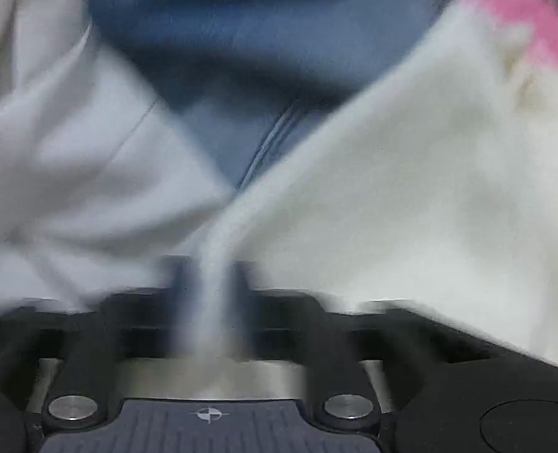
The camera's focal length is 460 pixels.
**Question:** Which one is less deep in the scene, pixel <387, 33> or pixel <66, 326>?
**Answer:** pixel <66, 326>

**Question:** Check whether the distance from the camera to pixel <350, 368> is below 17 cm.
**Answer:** yes

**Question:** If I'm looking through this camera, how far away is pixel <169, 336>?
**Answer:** 9.3 cm

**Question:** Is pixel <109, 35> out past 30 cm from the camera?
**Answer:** no

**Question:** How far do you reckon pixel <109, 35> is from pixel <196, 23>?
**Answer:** 3.3 cm

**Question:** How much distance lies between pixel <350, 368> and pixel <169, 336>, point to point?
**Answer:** 3.9 cm

